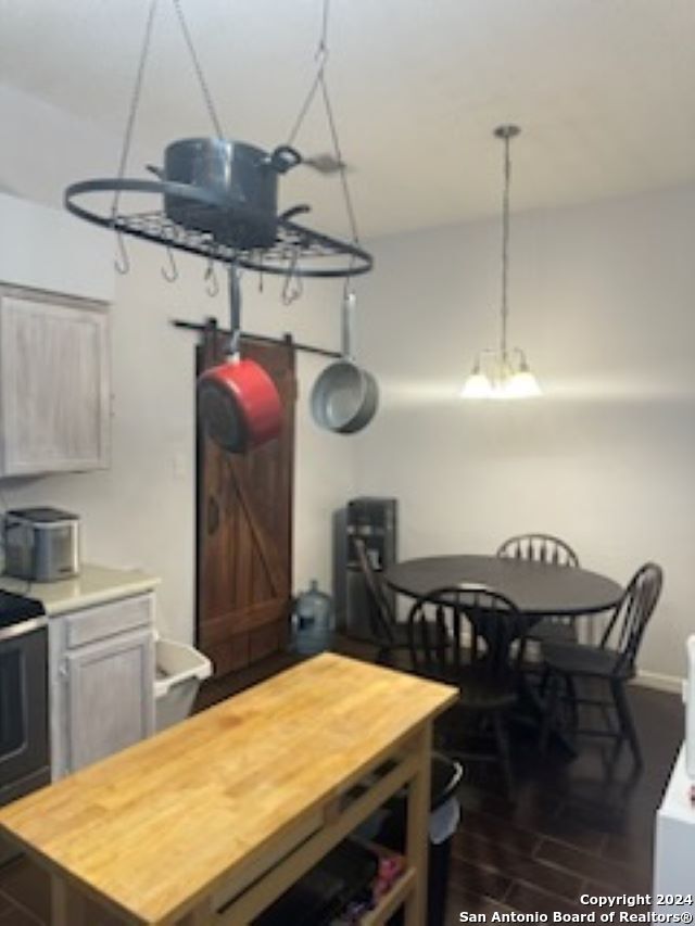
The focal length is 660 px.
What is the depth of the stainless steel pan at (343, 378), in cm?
177.4
